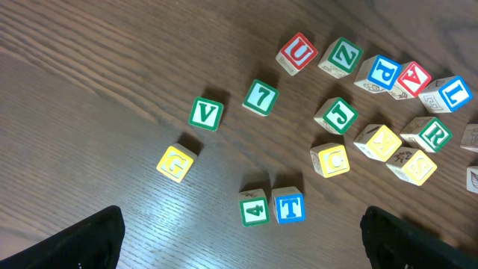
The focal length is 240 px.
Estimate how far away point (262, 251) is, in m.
0.297
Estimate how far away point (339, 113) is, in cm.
25.9
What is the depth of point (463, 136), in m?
0.294
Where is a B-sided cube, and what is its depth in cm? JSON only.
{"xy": [411, 164], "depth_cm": 26.4}
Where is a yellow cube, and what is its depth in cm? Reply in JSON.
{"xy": [178, 159], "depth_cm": 25.6}
